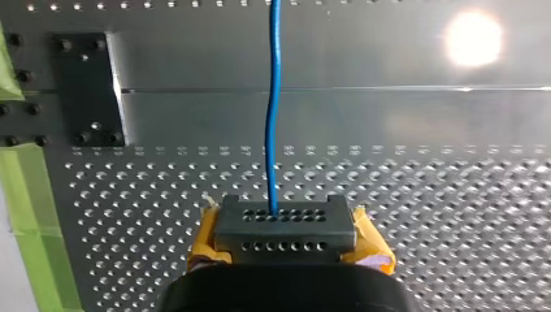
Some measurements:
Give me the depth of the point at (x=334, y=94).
337 mm.
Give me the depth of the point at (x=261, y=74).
335 mm.
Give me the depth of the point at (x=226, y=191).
376 mm.
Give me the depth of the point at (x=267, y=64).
332 mm.
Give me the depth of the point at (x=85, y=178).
380 mm.
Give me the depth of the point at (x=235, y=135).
356 mm.
